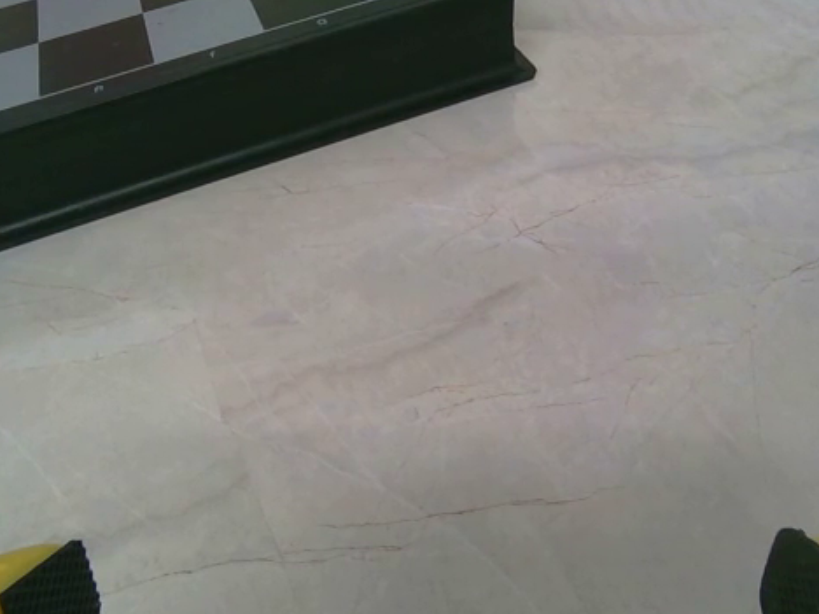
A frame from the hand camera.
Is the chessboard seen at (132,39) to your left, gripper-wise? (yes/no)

Yes

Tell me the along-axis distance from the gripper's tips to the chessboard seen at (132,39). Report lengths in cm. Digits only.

19.9

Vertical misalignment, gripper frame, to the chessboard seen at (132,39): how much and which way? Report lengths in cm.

up 5.4

